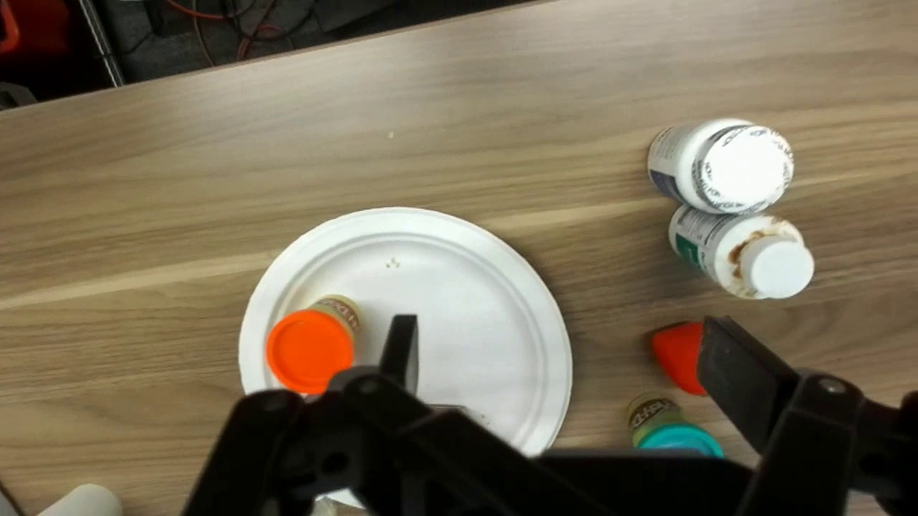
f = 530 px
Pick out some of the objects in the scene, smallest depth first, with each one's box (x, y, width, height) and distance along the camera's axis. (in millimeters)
- white bottle: [669, 206, 146, 93], 233 mm
- white bottle: [648, 119, 146, 95], 237 mm
- orange lid container: [266, 295, 96, 99], 309 mm
- teal lid container: [628, 393, 95, 64], 319 mm
- white plate: [239, 208, 333, 247], 354 mm

